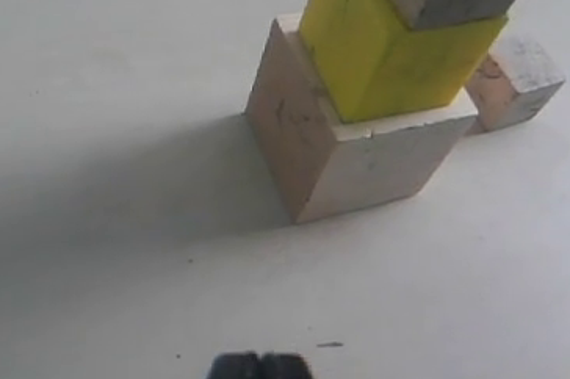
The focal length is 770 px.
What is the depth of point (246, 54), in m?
0.473
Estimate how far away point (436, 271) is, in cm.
42.2
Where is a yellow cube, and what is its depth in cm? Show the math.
Location: (381, 69)
Opposite edges: (309, 1), (459, 87)
Size in the image = √((459 − 309)² + (87 − 1)²) = 173 px
Physical size ≈ 8.0 cm
Distance = focal length × physical size / size in the image = 770 × 8.0 / 173 = 35.6 cm
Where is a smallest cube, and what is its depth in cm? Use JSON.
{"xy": [517, 77], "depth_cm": 45.4}
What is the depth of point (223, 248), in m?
0.401
